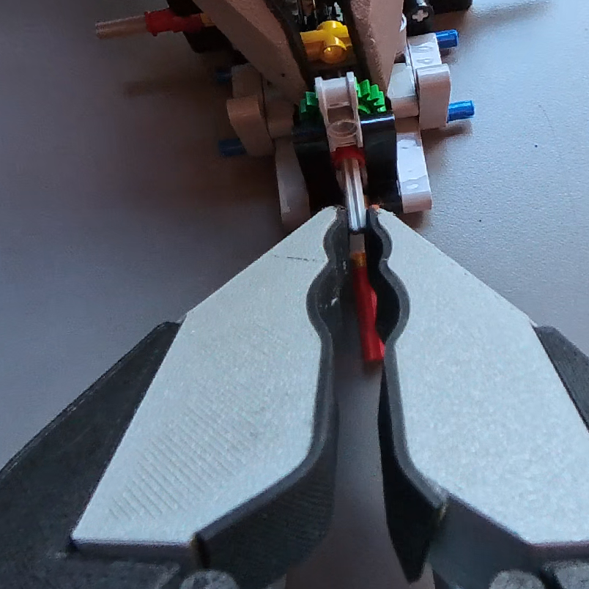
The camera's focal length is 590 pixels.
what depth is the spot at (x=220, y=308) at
Roughly 10.2 centimetres.
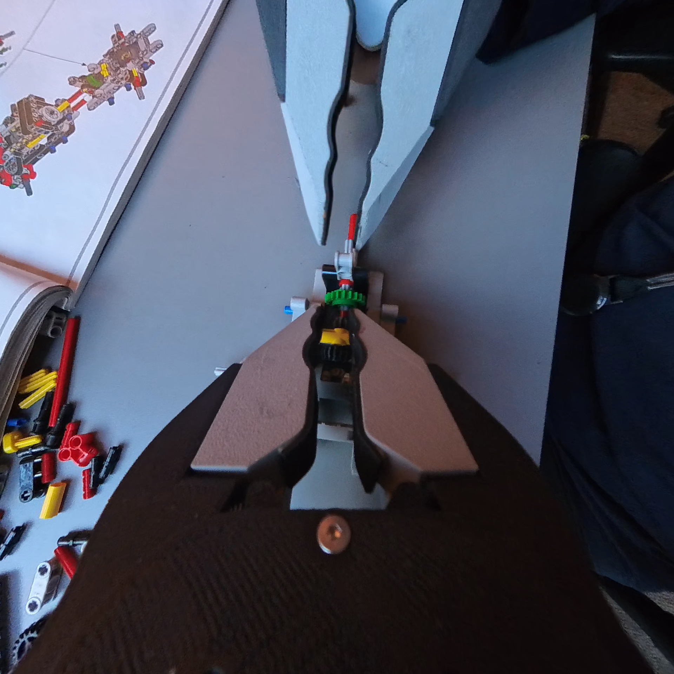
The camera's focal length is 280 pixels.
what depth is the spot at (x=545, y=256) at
Roughly 17.6 centimetres.
